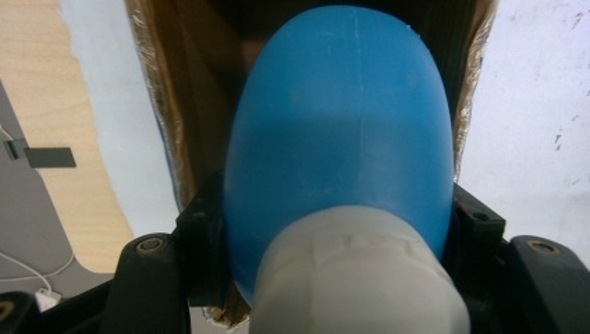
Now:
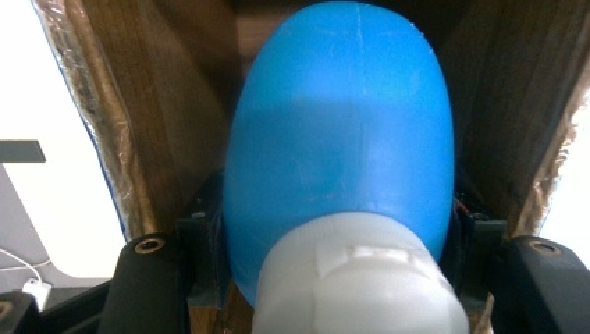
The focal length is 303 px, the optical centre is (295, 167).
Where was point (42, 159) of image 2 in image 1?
[73, 164]
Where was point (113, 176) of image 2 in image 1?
[172, 156]
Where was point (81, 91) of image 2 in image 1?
[157, 100]
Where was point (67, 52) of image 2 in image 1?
[151, 77]
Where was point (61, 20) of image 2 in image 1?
[150, 58]
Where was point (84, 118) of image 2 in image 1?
[157, 118]
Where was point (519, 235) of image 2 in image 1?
on the gripper
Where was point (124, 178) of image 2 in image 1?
[179, 158]
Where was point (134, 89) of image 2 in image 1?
[183, 99]
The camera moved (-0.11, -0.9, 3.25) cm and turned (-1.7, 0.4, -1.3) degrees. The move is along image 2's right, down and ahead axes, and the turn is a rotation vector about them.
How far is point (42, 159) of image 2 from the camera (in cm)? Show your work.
In image 1: (73, 164)
Lens distortion: small
With the camera's turn undone = (73, 164) rotated by (1.7, -0.4, 1.3) degrees = (70, 150)
Shift in x = 70 - 42 = 28 px
Pixels from centre = 70 - 295 = -225 px
Depth = (focal length * move right - pixels from centre * move ahead) / shift = (303 * (-0.11) - (-225) * 3.25) / 28 = (-33.33 - (-731.25)) / 28 = 697.92 / 28 = 24.9 cm
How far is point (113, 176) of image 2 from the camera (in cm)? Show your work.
In image 1: (172, 156)
Lens distortion: small
With the camera's turn undone = (172, 156) rotated by (1.7, -0.4, 1.3) degrees = (170, 144)
Shift in x = 170 - 113 = 57 px
Pixels from centre = 170 - 295 = -125 px
Depth = (focal length * move right - pixels from centre * move ahead) / shift = (303 * (-0.11) - (-125) * 3.25) / 57 = (-33.33 - (-406.25)) / 57 = 372.92 / 57 = 6.5 cm
